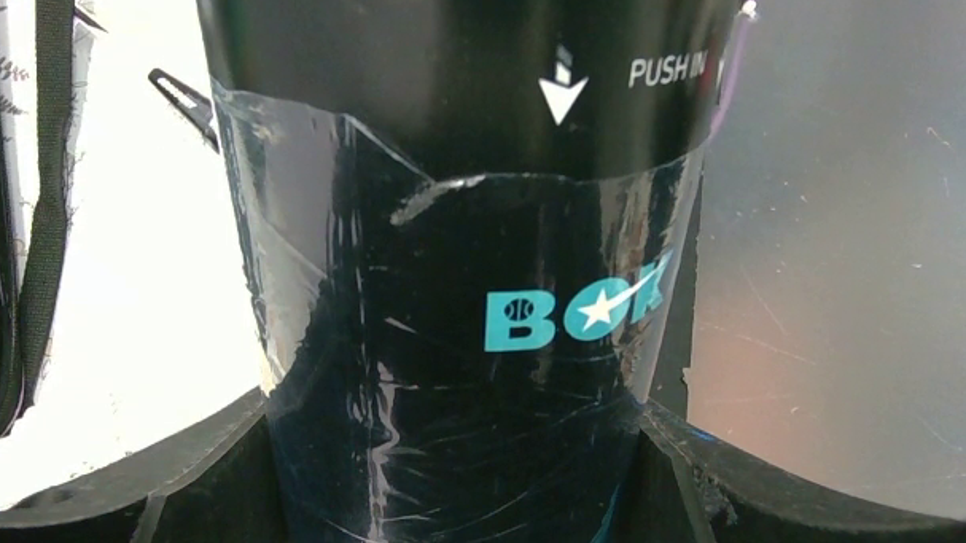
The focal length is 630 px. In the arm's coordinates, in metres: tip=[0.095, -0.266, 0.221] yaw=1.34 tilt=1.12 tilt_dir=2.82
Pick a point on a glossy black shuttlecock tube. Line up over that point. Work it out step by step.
Glossy black shuttlecock tube: pixel (454, 317)
Spot straight below the gripper: (451, 382)
Offset right in the picture ≈ -0.013 m
Offset up in the picture ≈ -0.002 m
Picture right, in the arm's axes = (cos(yaw), sin(yaw)) = (cos(1.34), sin(1.34)) = (0.229, 0.973)
Picture up, in the arm's axes = (-sin(yaw), cos(yaw)) = (-0.973, 0.229)
Move = offset right * picture right + offset up * picture up = -0.013 * (0.229, 0.973) + (-0.002) * (-0.973, 0.229) = (-0.001, -0.013) m
Goal = tip + move = (0.095, -0.266) + (-0.001, -0.013) = (0.094, -0.279) m
Distance to move = sqrt((-0.001)^2 + (-0.013)^2) = 0.013 m
Lined up before moving (within 0.02 m)? 0.013 < 0.02, so yes
